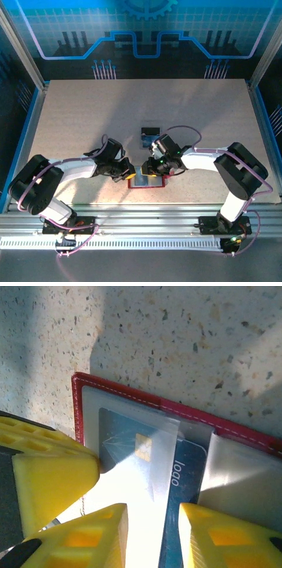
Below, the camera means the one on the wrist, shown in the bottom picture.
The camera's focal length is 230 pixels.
How far does the camera sit from the blue credit card located at <187, 469>? Tell me briefly.
8.8 cm, roughly.

How far away does point <181, 432> sit from the point where this was shot? Answer in a sentence.
Point <181, 432> sits about 8.6 cm away.

how far the blue credit card located at <187, 469> from point <22, 496>
Answer in a sentence.
It comes to 6.4 cm.

